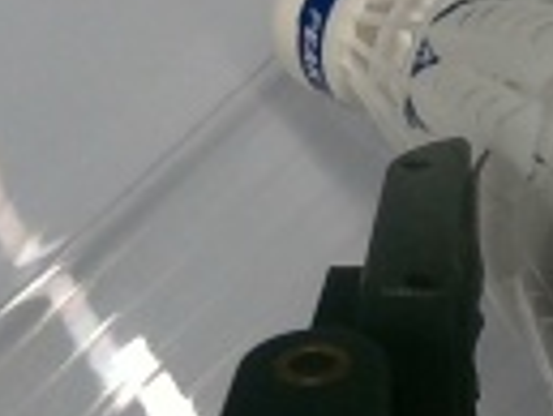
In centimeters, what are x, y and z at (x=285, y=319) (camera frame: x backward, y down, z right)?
(-17.4, 2.0, 0.2)

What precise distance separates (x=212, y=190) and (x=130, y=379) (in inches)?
1.51

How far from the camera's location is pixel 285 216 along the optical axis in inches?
7.05

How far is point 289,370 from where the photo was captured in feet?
0.24

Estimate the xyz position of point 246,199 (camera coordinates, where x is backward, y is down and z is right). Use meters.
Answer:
(-0.184, -0.002, -0.005)

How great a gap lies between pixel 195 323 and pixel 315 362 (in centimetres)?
10.9

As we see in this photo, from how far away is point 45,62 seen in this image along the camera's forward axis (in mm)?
212

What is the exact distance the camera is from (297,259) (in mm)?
176

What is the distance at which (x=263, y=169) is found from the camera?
0.18m

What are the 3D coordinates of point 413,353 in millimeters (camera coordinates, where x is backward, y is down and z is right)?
(-76, 12, 11)

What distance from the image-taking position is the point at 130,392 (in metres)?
0.18

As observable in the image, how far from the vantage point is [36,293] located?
19.7 centimetres

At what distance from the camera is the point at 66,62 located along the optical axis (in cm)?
21.0

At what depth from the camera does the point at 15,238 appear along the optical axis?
7.98 inches

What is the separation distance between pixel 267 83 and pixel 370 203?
3.4 cm
